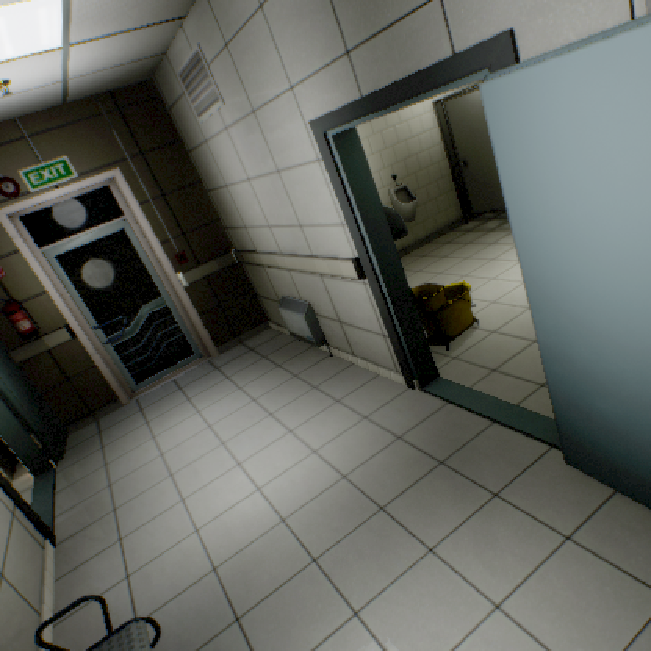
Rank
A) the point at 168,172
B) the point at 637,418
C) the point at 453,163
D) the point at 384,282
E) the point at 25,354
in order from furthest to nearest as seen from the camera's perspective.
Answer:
the point at 453,163 > the point at 168,172 > the point at 25,354 > the point at 384,282 > the point at 637,418

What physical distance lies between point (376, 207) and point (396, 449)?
1751mm

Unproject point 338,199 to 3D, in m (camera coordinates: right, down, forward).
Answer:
(0.12, -0.90, 3.72)

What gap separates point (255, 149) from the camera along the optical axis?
467cm

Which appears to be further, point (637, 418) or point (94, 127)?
point (94, 127)

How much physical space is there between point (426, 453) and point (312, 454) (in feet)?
3.20

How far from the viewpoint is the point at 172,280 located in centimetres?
669

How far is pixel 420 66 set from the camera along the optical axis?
2.43 m

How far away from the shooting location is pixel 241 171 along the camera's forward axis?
17.3ft

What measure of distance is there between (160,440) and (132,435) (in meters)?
0.58

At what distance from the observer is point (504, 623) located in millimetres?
2037

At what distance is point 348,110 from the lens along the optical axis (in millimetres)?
3089

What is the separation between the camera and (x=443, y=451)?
10.7ft

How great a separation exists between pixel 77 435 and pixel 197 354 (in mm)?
1730

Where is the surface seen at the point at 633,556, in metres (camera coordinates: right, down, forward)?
(1.39, 1.05, 2.06)

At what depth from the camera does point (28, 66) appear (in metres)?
4.37

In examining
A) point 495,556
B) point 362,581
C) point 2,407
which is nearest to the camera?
point 495,556

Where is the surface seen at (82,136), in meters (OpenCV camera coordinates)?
(-2.66, -2.07, 6.11)

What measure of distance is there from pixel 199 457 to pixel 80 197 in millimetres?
3603

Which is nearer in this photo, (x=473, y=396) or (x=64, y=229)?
(x=473, y=396)

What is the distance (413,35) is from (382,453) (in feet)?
8.32

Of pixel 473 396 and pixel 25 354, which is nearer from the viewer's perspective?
pixel 473 396

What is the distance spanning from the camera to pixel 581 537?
2.25 metres
